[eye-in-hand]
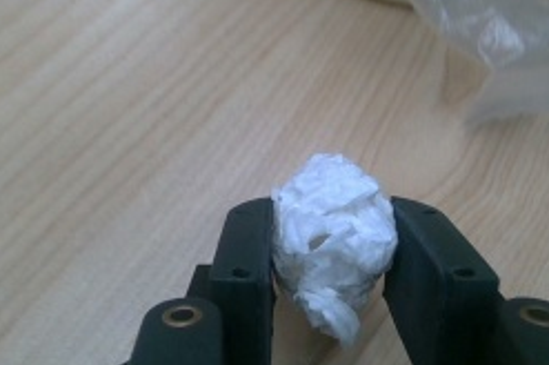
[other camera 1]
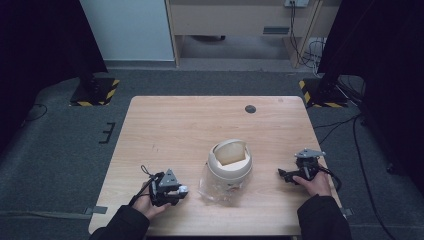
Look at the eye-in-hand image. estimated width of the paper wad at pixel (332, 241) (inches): 1
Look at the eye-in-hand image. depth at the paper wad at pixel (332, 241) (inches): 3
